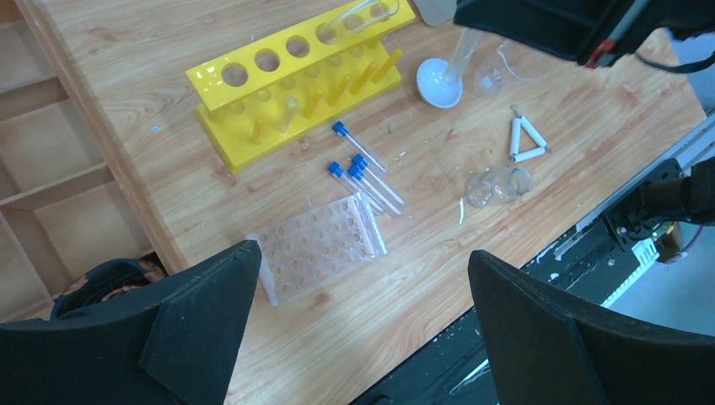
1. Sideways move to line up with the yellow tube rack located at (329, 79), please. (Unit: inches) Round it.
Left by 2 inches.
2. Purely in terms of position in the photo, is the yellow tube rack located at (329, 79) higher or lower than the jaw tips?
Higher.
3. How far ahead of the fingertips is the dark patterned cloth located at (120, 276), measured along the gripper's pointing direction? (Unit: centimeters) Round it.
5 centimeters.
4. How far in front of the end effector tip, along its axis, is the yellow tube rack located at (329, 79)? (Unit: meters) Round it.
0.30 meters.
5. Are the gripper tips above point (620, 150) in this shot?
No.
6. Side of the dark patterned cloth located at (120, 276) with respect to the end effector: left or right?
Left.
